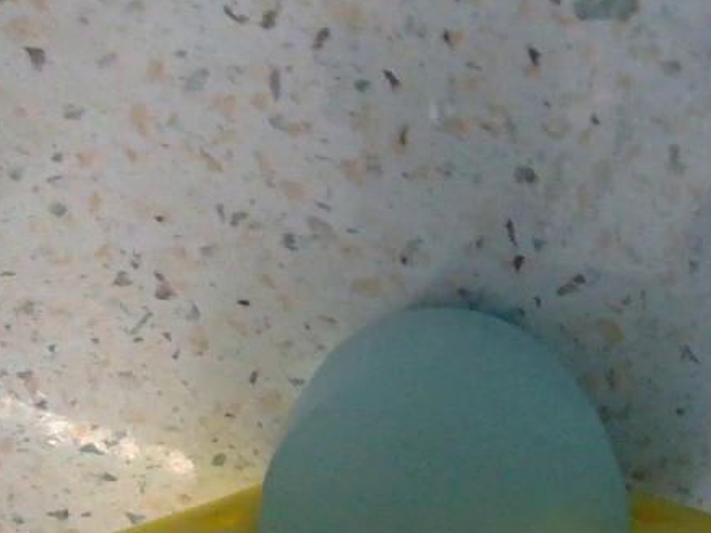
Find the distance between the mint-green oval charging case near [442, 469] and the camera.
2.5 inches.
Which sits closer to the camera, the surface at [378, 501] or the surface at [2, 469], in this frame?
The surface at [378, 501].
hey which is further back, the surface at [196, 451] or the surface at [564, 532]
The surface at [196, 451].
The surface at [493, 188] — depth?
3.1 inches.
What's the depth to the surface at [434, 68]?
3.0 inches.
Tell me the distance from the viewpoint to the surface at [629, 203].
3.1 inches.
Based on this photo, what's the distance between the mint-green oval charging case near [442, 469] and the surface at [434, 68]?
1.8 inches.
